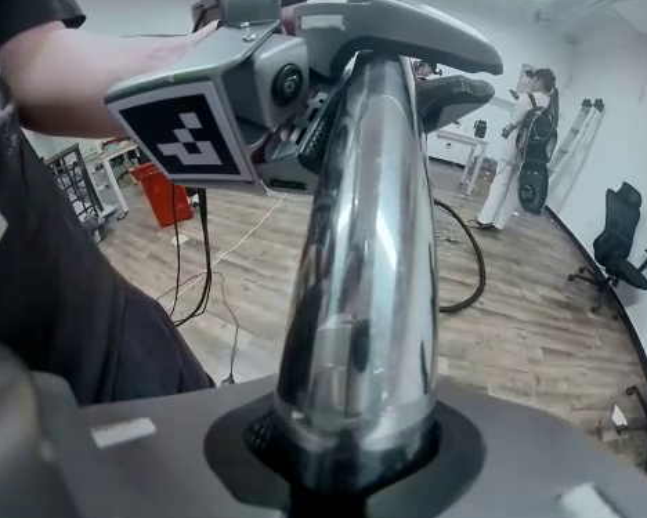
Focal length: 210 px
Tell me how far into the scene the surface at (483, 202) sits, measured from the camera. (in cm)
The surface at (483, 202) sits about 226.2 centimeters away.
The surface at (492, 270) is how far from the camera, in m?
That's 1.327 meters.
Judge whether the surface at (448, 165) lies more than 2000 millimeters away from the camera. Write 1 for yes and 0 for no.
1
